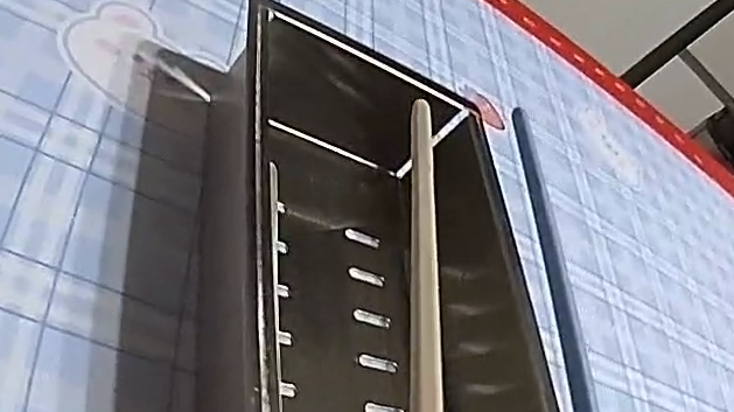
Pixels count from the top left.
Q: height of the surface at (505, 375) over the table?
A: 2.9 cm
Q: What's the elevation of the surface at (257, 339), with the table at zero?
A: 4.0 cm
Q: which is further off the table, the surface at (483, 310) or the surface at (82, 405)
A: the surface at (483, 310)
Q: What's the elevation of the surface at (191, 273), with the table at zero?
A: 0.0 cm
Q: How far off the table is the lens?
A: 15.1 cm
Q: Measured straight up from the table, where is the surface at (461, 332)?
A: 1.6 cm
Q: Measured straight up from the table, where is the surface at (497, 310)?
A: 3.1 cm
